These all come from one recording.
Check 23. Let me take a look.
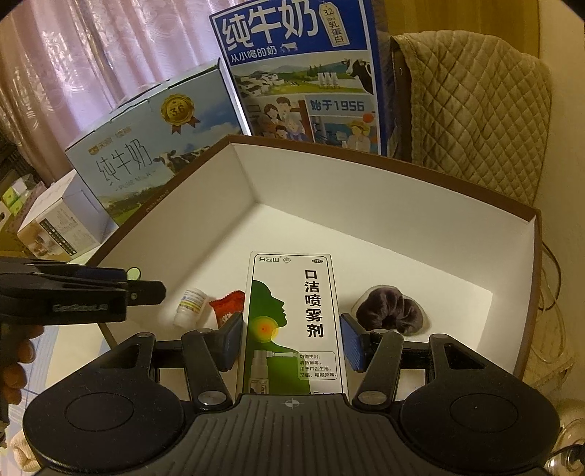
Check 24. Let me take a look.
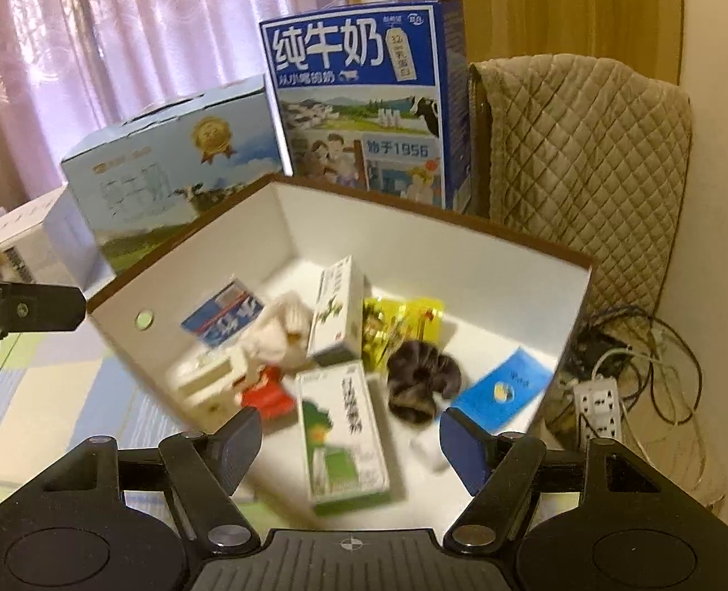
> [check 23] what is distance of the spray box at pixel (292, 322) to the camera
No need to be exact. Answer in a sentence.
By my estimate, the spray box at pixel (292, 322) is 0.13m from the camera.
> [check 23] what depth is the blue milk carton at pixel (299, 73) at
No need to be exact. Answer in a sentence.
Seen from the camera, the blue milk carton at pixel (299, 73) lies at a depth of 0.30m.
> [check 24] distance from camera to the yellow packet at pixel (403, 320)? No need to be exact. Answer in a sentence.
Measured from the camera, the yellow packet at pixel (403, 320) is 0.38m away.
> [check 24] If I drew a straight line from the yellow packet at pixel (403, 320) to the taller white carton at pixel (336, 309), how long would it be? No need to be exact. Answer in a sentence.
The estimated distance from the taller white carton at pixel (336, 309) to the yellow packet at pixel (403, 320) is 0.06m.
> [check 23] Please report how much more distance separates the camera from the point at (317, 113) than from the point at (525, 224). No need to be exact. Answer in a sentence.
Taking the point at (525, 224) as the reference, the point at (317, 113) is farther away by 0.19m.
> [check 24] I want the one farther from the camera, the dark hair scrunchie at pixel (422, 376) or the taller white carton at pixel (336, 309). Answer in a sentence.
Of the dark hair scrunchie at pixel (422, 376) and the taller white carton at pixel (336, 309), the more remote from the camera is the taller white carton.
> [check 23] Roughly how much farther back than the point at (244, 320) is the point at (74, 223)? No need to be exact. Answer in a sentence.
With the point at (244, 320) set to zero depth, the point at (74, 223) sits at 0.26m.
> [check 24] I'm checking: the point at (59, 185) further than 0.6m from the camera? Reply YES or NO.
YES
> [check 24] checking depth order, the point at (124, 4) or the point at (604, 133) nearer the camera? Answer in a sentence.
Of the point at (124, 4) and the point at (604, 133), the one in front from the camera's view is the point at (604, 133).
